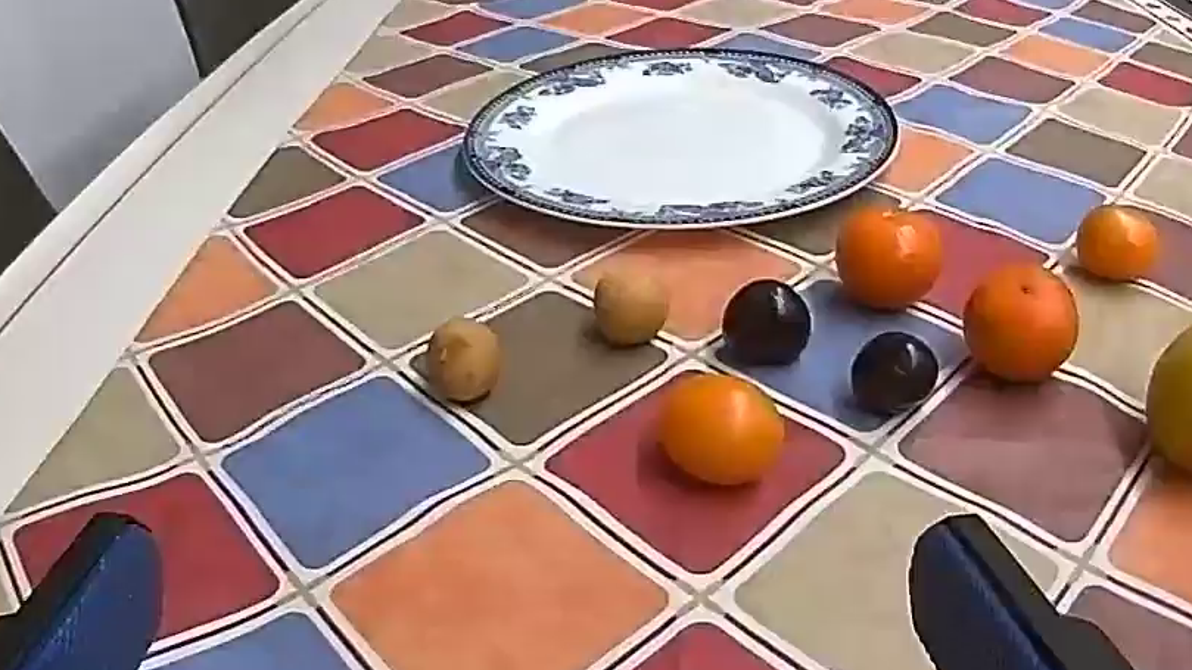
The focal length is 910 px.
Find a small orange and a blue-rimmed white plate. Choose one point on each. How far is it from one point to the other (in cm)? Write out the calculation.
Small orange: at (722, 430), depth ≈ 24.3 cm
Blue-rimmed white plate: at (731, 137), depth ≈ 44.9 cm
Offset across the image ≈ 12.0 cm
Depth offset = 44.9 - 24.3 = 20.6 cm
Straight-line distance = sqrt(offset across the image^2 + depth offset^2) = sqrt(12.0^2 + 20.6^2) = 23.8 cm
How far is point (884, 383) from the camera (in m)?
0.260
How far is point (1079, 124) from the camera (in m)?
0.440
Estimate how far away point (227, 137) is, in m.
0.535
